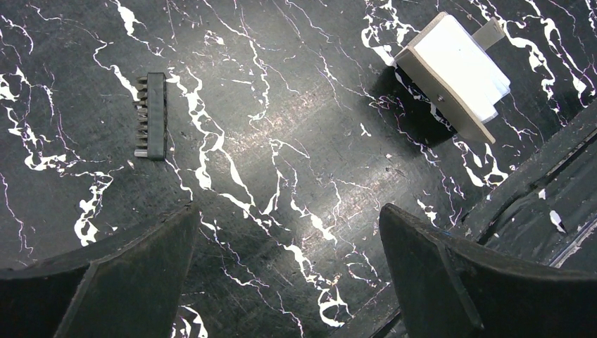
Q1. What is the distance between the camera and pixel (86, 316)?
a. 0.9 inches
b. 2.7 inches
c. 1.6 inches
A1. b

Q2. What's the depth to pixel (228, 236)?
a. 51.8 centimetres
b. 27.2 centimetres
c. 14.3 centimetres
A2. b

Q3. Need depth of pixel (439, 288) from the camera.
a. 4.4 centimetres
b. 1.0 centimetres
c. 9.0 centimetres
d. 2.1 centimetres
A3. c

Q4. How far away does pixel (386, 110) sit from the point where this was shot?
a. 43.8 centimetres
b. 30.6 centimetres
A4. b

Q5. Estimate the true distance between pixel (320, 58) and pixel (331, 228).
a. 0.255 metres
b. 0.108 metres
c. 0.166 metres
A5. c

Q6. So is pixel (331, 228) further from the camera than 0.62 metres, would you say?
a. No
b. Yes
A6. a

